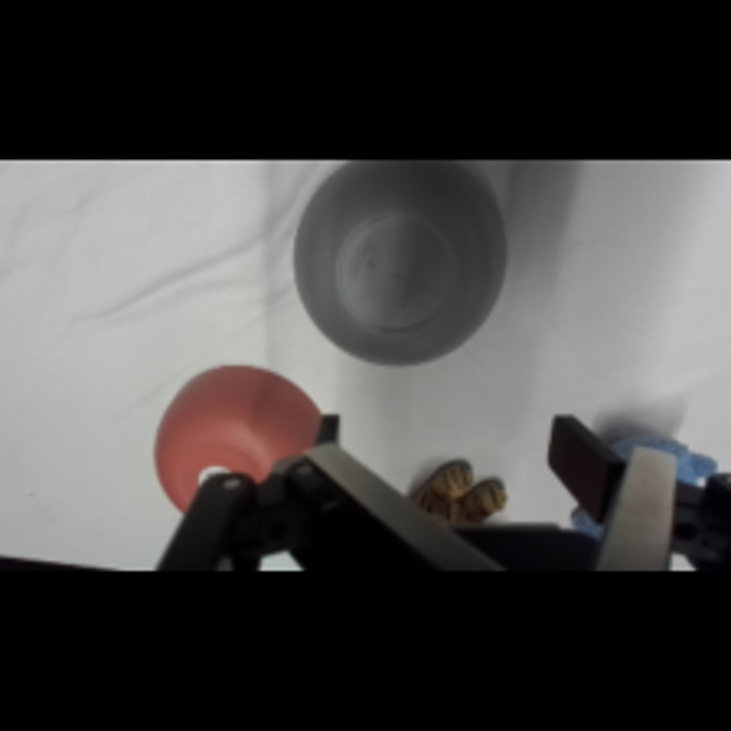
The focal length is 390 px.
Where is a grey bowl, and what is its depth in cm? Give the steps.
Position in the image: (396, 262)
Edges: (295, 262), (504, 262)
Span in the image = 504 − 295 = 209 px
Actual span ≈ 15.8 cm
Depth = focal length × actual span / span in the image = 390 × 15.8 / 209 = 29.5 cm
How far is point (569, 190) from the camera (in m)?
0.307
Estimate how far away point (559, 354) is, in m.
0.353
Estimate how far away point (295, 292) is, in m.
0.353
